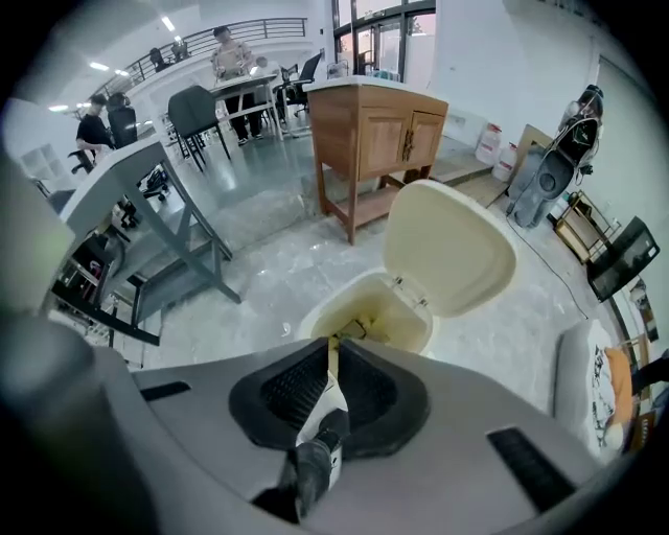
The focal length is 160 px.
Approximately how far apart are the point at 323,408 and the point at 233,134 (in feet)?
13.313

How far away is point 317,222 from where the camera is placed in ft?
3.542

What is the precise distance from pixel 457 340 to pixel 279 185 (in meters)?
1.222

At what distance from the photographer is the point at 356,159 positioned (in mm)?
525

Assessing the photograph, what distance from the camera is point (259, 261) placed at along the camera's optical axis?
90.8 cm

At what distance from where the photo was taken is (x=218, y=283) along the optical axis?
62.7 cm

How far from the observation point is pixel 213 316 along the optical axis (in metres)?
0.717

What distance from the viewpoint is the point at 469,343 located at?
1.834 ft

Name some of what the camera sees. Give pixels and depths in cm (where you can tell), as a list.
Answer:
- wooden cabinet (376, 130): 46.7 cm
- railed balcony (239, 29)

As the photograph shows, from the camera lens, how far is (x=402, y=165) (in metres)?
0.656

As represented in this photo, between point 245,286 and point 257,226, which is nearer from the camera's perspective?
point 245,286

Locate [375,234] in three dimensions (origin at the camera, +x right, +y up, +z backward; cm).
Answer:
(26.3, 19.0, -98.5)

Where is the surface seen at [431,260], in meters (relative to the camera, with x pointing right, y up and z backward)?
(0.159, 0.006, -0.238)

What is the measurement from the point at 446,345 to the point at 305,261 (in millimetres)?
824

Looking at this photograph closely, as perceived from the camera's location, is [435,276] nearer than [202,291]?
Yes

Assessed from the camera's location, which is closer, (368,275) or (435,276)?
(435,276)

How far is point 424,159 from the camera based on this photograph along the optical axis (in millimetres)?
694

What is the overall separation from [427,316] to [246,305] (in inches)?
31.72
